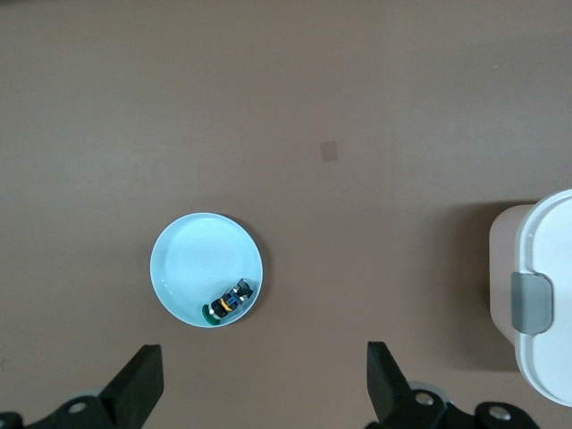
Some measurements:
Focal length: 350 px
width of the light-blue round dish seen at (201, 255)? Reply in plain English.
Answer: Probably around 184 mm.
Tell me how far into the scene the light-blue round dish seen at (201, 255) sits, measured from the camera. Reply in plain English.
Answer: 563 mm from the camera.
